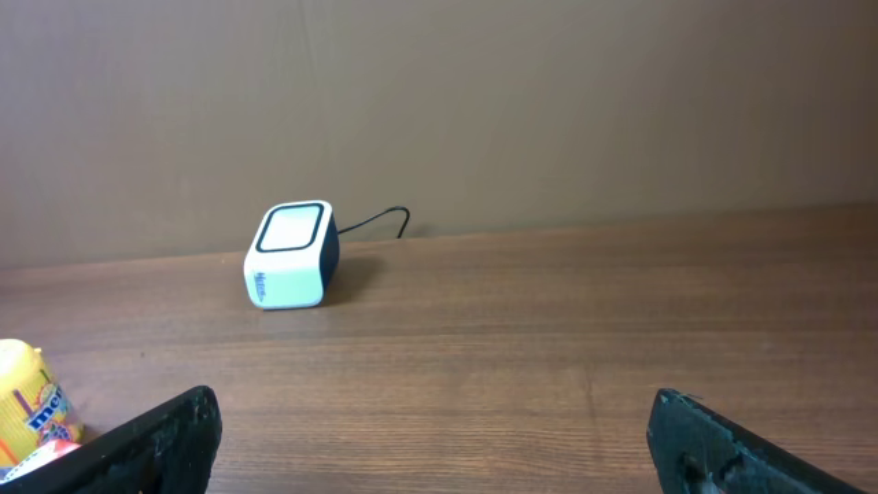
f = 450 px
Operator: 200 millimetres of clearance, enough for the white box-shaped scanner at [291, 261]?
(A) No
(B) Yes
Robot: (B) Yes
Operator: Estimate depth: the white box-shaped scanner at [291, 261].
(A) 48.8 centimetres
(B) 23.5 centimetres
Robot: (A) 48.8 centimetres
